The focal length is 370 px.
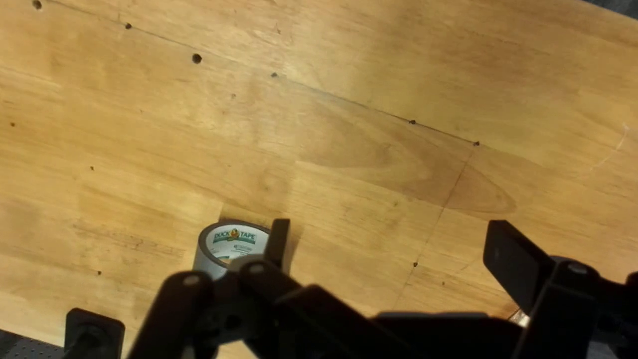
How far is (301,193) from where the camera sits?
40.5cm

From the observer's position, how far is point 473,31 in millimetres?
331

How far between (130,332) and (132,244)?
148mm

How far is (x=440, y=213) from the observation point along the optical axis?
39.8 cm

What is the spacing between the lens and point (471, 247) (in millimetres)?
411

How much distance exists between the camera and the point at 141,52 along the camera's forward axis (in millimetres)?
361

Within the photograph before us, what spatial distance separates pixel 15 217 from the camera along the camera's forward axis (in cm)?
44.8

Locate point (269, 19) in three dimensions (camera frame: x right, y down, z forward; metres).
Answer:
(-0.047, -0.151, 0.340)

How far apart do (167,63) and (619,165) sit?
459mm

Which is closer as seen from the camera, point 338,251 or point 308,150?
point 308,150

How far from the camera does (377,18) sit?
1.107 feet

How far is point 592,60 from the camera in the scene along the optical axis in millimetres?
329

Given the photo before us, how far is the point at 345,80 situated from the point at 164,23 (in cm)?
18.2

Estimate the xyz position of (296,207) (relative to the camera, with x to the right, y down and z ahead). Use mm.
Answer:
(-28, 29, 412)

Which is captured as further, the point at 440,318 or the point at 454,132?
the point at 454,132

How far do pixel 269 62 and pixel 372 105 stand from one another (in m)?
0.109

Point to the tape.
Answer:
[208,265]

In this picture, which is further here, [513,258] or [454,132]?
[454,132]
